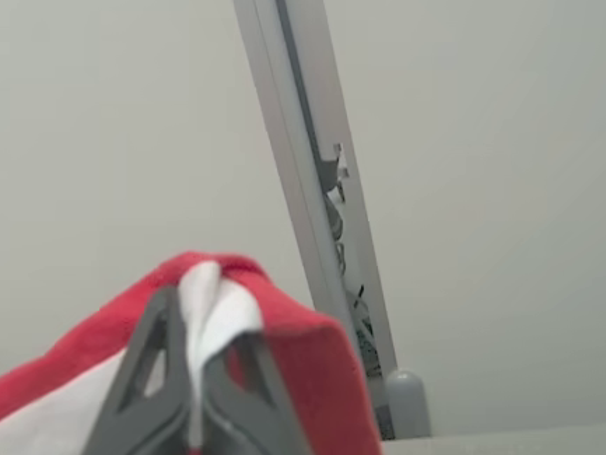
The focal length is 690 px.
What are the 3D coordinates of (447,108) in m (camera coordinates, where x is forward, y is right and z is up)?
(0.649, 0.125, 0.106)

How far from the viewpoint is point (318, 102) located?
65.7cm

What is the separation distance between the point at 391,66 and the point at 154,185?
0.25 metres

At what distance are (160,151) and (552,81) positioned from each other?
0.36m

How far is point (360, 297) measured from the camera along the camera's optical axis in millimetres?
733

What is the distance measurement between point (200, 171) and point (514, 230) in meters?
0.30

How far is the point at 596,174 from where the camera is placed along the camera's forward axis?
65.9cm

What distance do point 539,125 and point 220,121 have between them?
28.4 centimetres

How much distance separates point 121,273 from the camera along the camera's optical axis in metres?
0.73

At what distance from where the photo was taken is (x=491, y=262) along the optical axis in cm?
70.0

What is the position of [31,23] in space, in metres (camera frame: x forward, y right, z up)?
(0.636, -0.260, 0.198)

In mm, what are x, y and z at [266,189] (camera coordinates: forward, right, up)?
(685, -37, 37)

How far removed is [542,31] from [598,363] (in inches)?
13.04

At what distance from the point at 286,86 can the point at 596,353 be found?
402mm

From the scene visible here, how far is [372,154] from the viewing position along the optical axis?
0.67 meters

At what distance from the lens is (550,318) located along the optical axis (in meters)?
0.72

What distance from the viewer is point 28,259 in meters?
0.73

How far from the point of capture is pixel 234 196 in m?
0.69
